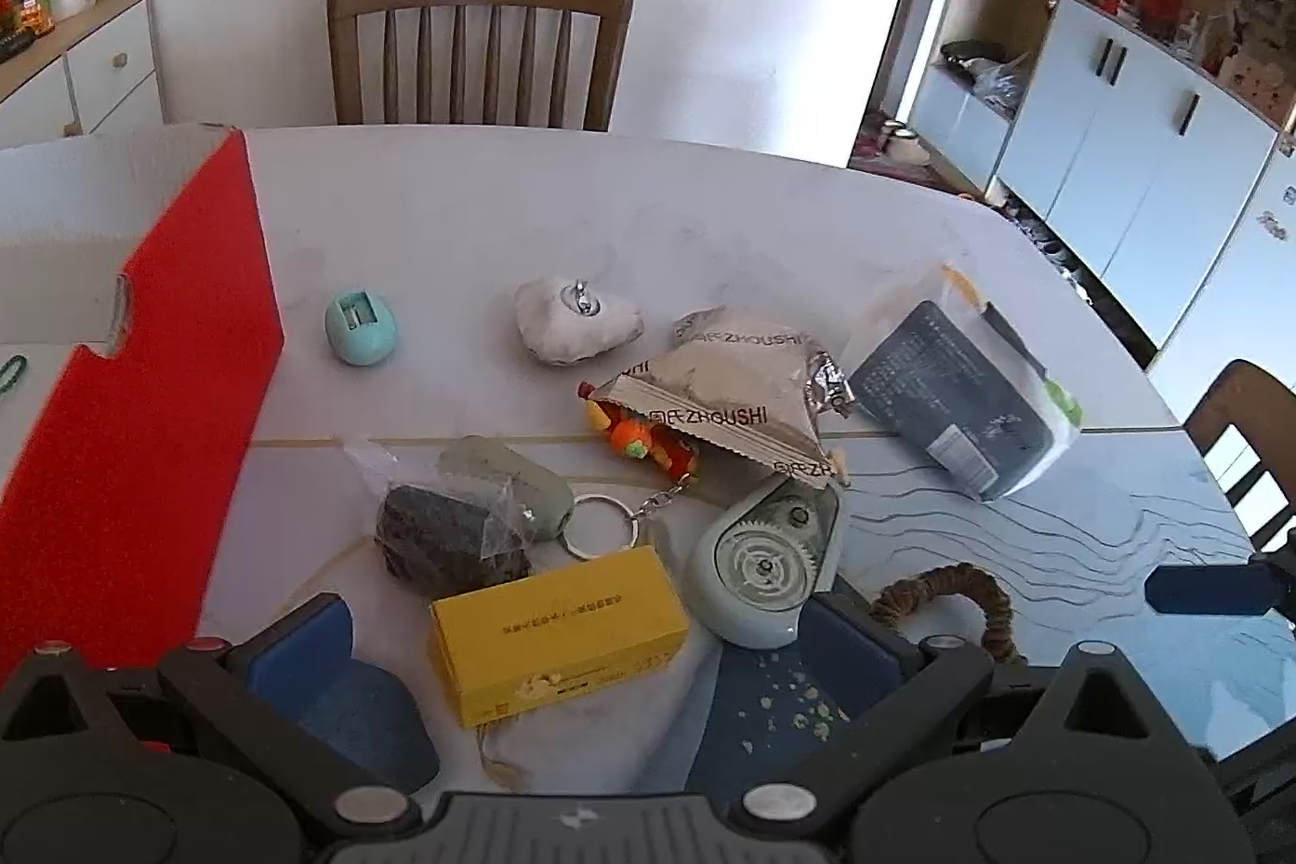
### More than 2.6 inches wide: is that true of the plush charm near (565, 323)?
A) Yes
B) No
B

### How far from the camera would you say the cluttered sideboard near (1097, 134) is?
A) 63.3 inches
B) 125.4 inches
A

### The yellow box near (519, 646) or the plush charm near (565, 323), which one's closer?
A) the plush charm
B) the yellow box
B

